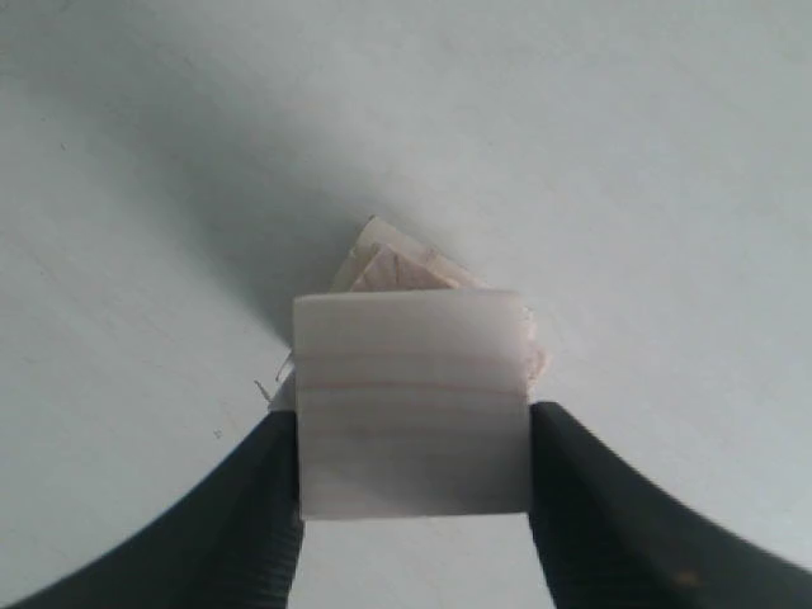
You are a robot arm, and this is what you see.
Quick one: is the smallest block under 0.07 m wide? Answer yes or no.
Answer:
Yes.
